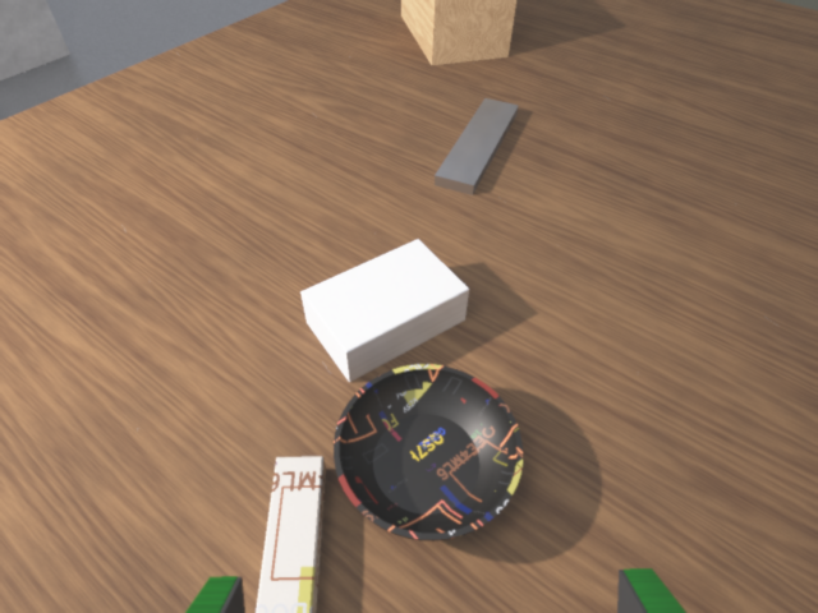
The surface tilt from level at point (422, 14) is 90°.
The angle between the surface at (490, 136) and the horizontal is 0°.
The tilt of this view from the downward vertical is 41°.
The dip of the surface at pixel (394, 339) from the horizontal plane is 90°.
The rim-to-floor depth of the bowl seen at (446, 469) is 0.018 m.
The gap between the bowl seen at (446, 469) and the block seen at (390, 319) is 0.019 m.
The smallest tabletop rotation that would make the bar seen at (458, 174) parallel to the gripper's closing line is 67°.
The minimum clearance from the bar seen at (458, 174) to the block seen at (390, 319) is 0.085 m.
